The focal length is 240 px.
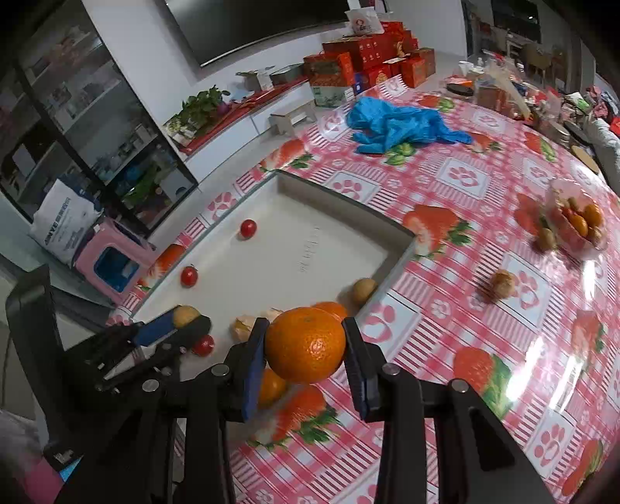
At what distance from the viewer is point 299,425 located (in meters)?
0.176

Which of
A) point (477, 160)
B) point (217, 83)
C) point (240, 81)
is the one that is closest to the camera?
point (477, 160)

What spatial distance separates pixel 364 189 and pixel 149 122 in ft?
4.418

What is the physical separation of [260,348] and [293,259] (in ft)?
0.554

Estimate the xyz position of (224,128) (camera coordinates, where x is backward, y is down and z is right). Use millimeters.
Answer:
(-1284, -872, -504)

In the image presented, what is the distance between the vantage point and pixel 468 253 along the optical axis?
0.689 ft

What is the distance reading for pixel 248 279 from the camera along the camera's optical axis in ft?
0.872

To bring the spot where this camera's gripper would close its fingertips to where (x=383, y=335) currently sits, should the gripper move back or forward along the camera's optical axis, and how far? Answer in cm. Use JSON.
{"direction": "forward", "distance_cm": 7.0}

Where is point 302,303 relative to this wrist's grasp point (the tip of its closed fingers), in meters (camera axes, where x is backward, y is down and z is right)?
(-0.104, 0.001, -0.002)

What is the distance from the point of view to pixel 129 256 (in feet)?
3.085

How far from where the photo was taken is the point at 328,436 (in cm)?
16.5

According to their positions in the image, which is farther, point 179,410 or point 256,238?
point 256,238

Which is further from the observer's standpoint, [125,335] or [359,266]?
[359,266]

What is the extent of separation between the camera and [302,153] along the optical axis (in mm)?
355

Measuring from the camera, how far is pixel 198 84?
118.7cm

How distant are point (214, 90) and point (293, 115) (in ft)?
1.944

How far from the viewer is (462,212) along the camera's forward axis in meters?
0.236

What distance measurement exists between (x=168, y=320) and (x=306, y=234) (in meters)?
0.175

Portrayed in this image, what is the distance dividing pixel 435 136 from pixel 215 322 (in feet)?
1.385

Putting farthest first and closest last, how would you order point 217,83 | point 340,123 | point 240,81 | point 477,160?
point 240,81 → point 217,83 → point 340,123 → point 477,160

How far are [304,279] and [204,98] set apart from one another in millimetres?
1625

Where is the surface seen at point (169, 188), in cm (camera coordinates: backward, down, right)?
(-126.9, -48.2, -84.2)

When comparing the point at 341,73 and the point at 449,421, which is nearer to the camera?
the point at 449,421

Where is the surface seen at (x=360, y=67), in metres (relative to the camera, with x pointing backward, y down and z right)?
(-1.317, -1.505, 0.437)

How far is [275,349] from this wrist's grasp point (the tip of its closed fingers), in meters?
0.032

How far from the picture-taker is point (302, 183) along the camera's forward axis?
287 mm

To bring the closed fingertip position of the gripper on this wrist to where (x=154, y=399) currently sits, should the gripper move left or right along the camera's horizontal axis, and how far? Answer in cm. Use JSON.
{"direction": "left", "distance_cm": 5.1}
